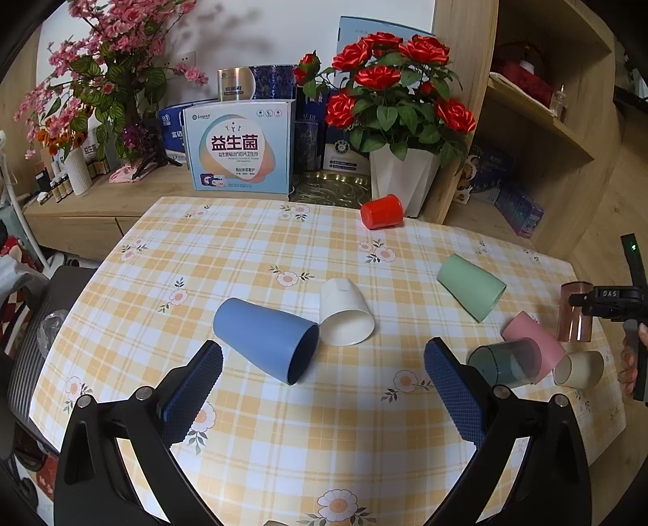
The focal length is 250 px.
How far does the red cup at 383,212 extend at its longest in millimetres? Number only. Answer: 82
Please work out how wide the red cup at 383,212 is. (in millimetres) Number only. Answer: 54
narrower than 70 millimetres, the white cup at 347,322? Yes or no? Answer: yes
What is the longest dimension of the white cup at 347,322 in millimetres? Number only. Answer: 81
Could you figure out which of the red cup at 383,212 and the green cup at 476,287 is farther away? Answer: red cup
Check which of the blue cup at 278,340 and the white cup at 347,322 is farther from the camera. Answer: white cup
